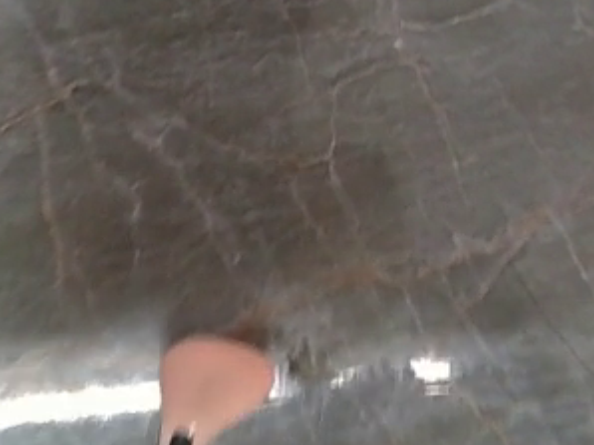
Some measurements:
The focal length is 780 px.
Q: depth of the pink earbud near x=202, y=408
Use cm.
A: Somewhere near 11 cm.
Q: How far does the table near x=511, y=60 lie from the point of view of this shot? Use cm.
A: The camera is 11 cm from the table near x=511, y=60.
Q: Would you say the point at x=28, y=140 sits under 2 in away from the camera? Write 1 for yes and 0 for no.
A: 0
